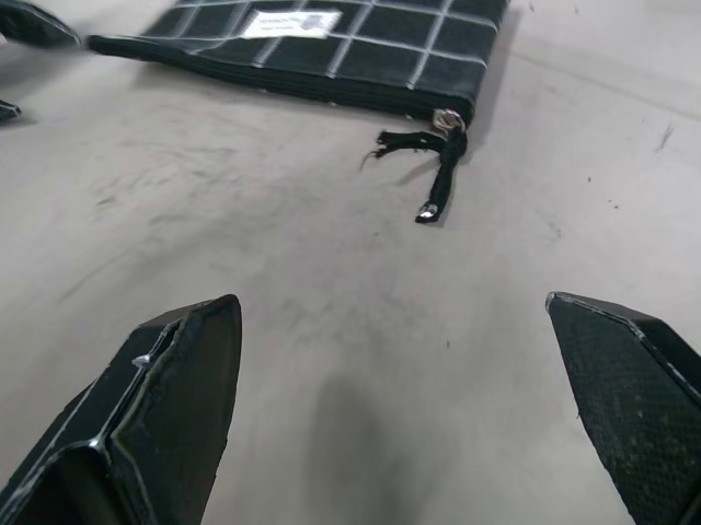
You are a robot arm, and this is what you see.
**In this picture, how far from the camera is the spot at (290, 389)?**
About 133mm

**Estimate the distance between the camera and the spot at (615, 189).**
About 168mm

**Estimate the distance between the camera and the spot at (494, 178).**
About 177mm

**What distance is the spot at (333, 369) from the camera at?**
About 136mm

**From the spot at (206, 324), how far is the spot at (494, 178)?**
About 139mm

